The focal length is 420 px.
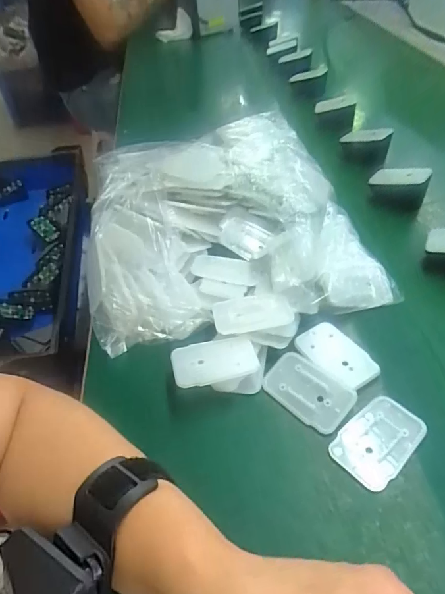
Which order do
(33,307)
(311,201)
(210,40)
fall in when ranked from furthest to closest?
(210,40), (33,307), (311,201)

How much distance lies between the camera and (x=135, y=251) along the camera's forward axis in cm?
40.5

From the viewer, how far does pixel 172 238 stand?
398 millimetres

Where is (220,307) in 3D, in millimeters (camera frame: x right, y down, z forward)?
(-2, 10, 384)

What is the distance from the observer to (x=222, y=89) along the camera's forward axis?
1376mm

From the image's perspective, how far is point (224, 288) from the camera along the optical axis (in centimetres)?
40.3

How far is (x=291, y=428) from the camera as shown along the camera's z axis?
1.048 feet

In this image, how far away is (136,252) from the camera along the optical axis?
1.328 feet

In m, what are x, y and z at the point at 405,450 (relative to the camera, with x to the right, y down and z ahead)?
(0.130, 0.109, 0.299)

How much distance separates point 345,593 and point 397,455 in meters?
0.152

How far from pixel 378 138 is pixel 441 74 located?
0.570 meters

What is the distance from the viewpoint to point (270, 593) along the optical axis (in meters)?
0.168

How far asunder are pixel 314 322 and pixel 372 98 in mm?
1135

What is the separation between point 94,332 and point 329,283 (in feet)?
0.740

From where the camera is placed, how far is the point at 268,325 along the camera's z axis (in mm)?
368

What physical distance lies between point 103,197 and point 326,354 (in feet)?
1.025

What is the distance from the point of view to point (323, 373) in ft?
1.124

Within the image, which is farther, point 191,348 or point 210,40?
point 210,40

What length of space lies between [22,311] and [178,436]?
41.3cm

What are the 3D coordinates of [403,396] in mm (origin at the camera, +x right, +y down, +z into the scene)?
(144, 79, 335)

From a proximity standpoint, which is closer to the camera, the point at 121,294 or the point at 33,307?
the point at 121,294

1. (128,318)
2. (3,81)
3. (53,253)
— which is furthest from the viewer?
(3,81)

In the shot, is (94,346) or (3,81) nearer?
(94,346)
